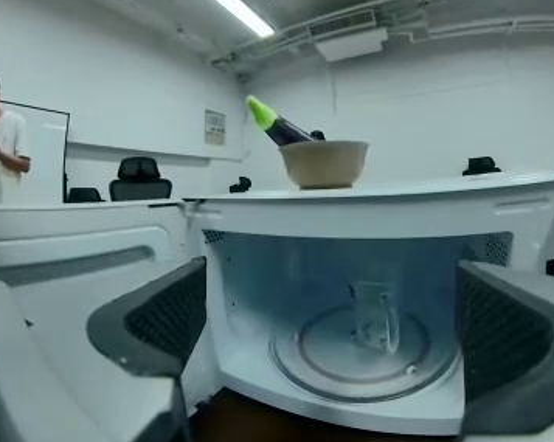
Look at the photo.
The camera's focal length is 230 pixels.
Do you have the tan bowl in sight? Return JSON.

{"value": true}

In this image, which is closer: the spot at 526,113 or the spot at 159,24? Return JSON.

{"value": "spot at 526,113"}

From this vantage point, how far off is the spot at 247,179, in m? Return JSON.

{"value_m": 3.88}

